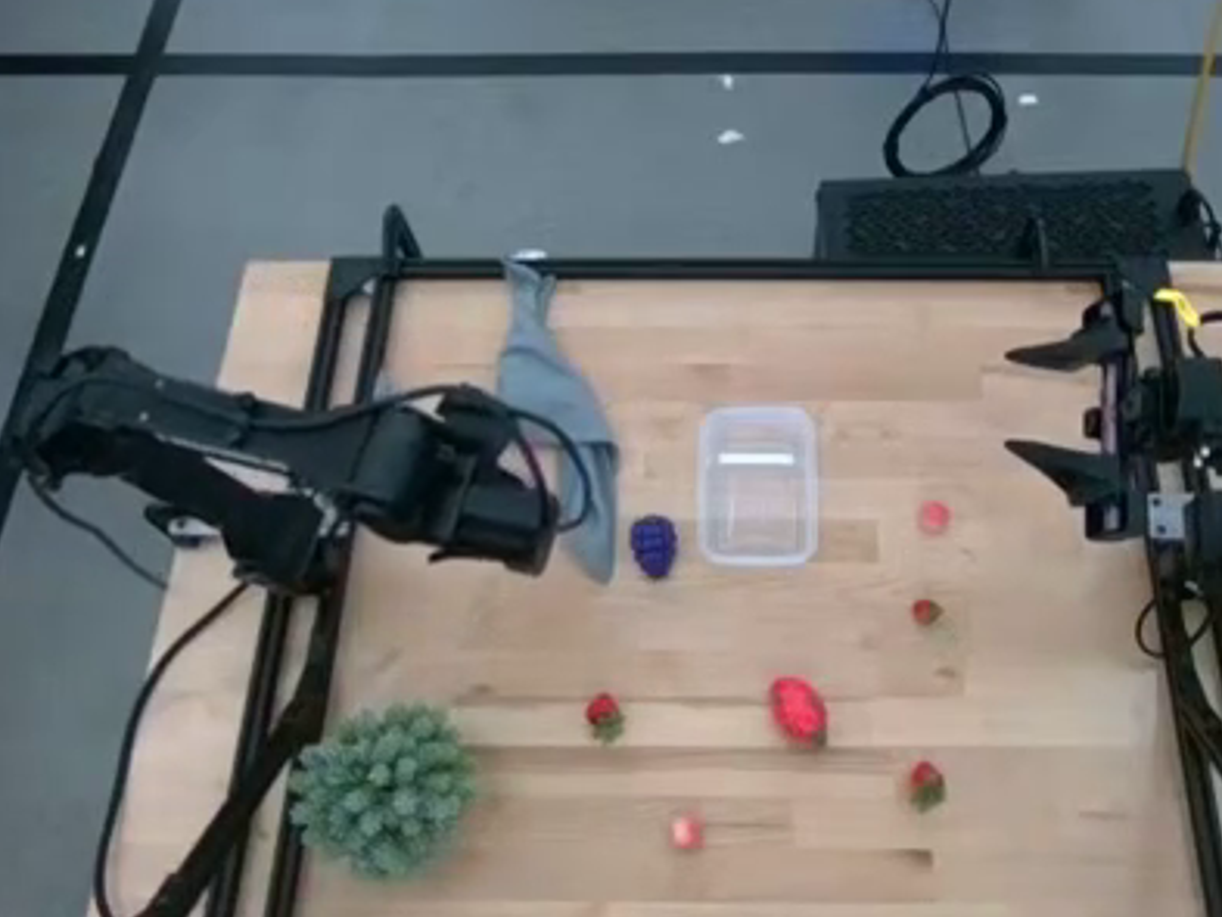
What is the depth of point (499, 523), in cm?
69.9
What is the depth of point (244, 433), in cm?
64.2
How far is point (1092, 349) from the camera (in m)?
0.705
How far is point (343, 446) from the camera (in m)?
0.643
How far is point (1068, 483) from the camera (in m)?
0.712
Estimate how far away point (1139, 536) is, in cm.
66.8
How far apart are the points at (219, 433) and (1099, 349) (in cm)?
59.8
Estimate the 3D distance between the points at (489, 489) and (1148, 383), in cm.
47.4
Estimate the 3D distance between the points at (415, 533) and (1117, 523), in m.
0.481
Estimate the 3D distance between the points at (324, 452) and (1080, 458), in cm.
50.7
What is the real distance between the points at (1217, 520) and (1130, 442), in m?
0.271
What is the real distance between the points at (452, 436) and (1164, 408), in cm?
49.3
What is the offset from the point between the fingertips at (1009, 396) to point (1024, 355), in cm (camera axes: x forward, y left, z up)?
0.5, -1.2, 2.9
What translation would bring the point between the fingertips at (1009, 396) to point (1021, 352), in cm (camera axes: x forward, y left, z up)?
0.4, -1.0, 3.1
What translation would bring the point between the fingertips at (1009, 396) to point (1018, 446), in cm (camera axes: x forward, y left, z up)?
-1.4, -0.3, -3.5
